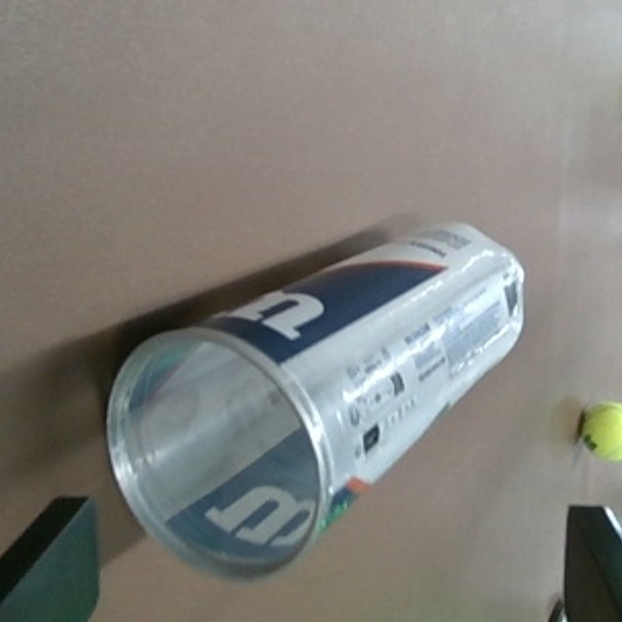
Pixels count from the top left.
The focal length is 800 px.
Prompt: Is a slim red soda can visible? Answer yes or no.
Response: no

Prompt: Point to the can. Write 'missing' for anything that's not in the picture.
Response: 335,384

